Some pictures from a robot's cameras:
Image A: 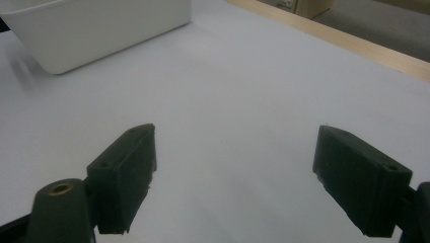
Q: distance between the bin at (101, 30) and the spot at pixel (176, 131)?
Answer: 203 mm or so.
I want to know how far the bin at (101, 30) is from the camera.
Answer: The camera is 321 mm from the bin at (101, 30).
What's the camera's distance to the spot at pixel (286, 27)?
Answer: It's about 407 mm away.
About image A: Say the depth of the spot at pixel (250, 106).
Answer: About 273 mm.
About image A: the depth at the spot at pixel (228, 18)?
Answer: Maybe 432 mm.
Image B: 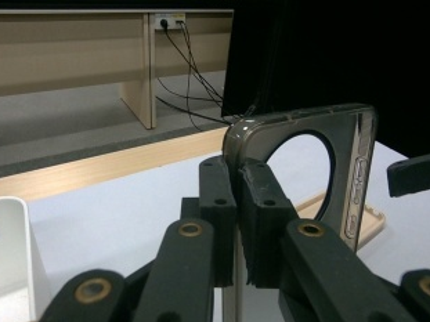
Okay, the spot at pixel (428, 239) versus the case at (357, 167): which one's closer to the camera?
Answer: The case at (357, 167) is the nearer one.
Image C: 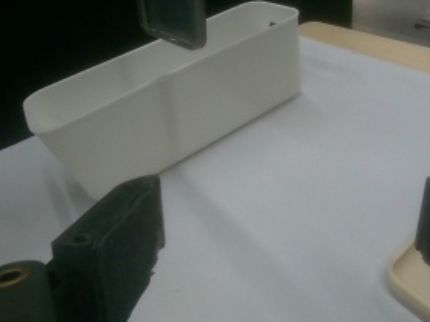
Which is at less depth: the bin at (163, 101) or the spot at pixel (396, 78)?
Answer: The bin at (163, 101), it seems.
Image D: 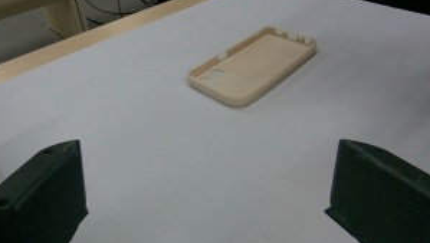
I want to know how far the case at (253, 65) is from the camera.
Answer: Maybe 391 mm.
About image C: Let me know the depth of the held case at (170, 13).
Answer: I'd say 253 mm.
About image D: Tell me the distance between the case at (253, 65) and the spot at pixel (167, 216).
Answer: Looks like 229 mm.
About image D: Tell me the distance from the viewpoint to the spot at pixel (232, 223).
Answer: About 226 mm.
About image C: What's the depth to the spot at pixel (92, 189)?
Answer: 325 mm, roughly.
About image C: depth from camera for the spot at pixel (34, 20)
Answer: Its depth is about 855 mm.
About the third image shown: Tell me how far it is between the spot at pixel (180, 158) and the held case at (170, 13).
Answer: I get 146 mm.
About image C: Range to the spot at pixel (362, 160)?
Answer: Approximately 291 mm.
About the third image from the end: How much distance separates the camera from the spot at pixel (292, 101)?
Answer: Around 1480 mm.
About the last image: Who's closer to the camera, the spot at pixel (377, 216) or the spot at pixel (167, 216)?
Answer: The nearer one is the spot at pixel (377, 216).
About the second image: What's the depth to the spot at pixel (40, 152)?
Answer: The spot at pixel (40, 152) sits about 1586 mm away.
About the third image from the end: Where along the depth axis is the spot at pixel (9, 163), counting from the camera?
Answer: It's 1480 mm away.
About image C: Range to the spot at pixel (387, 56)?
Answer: The camera is 456 mm from the spot at pixel (387, 56).
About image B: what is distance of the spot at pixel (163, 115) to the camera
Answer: 2067 mm or so.
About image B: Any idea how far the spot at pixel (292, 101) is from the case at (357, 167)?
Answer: I'd say 1415 mm.
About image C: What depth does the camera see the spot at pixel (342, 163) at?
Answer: 294 mm, roughly.
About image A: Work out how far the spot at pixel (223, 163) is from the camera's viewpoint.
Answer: Roughly 222 mm from the viewpoint.
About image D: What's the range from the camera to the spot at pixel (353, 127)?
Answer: I'd estimate 310 mm.
